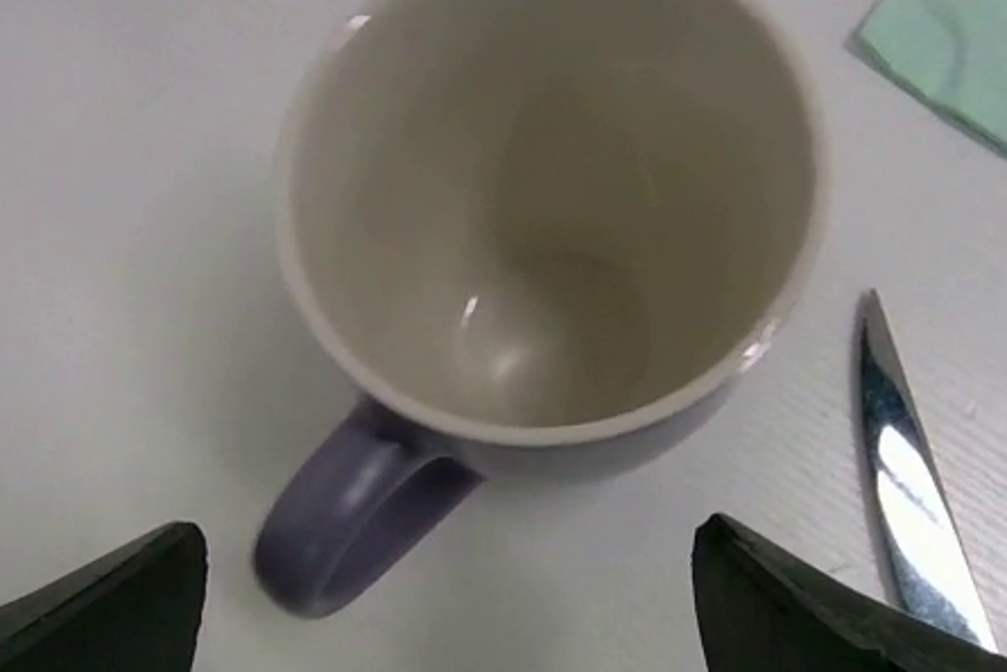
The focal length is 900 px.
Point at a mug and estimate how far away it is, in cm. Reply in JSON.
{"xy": [551, 184], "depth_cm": 18.6}
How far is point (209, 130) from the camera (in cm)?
25.3
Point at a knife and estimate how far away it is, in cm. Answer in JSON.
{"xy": [928, 566], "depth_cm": 20.9}
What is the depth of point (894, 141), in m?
0.23
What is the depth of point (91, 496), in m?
0.23
